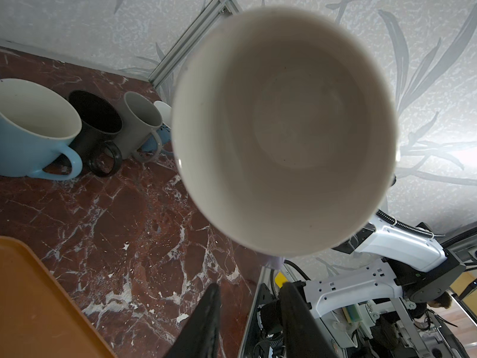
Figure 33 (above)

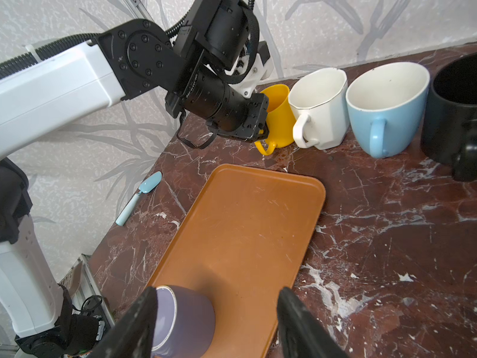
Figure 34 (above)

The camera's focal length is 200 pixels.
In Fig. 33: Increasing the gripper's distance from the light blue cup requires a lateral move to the right.
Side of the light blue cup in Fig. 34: right.
